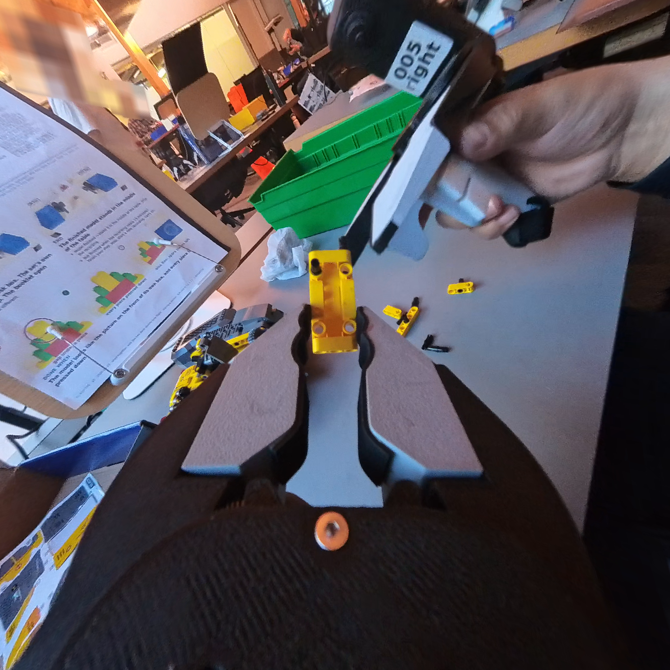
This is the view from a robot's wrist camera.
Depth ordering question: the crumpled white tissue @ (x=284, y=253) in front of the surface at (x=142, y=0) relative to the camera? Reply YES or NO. YES
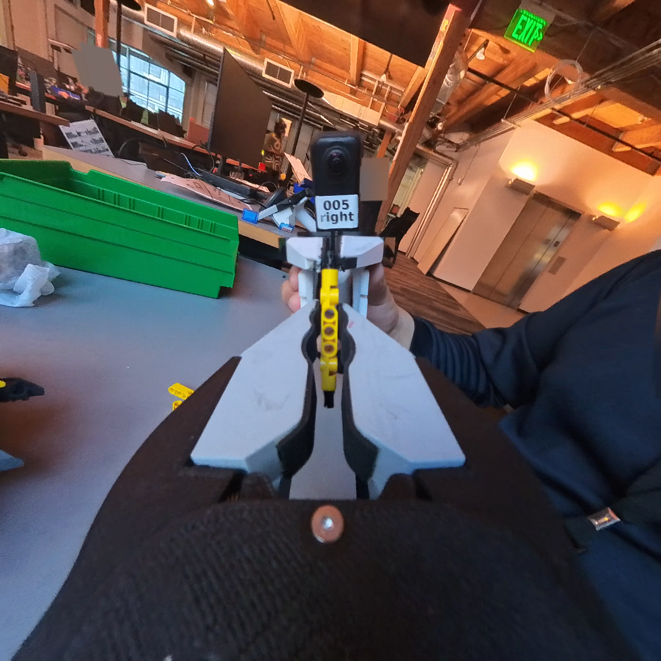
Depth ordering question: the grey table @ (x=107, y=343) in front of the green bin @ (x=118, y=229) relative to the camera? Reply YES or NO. YES
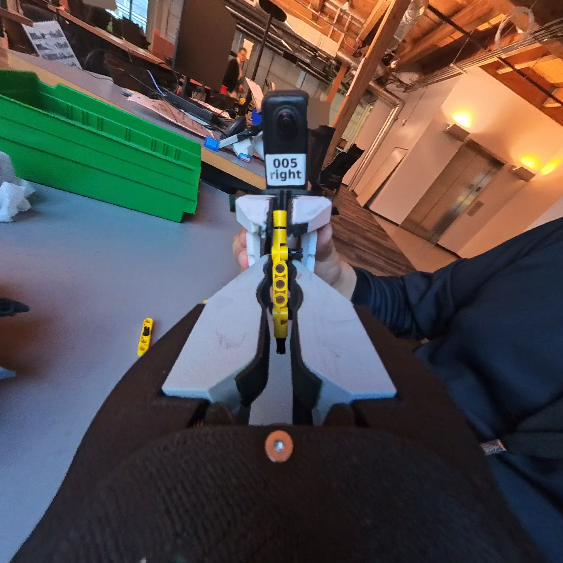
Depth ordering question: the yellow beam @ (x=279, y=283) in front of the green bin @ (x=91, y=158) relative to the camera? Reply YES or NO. YES
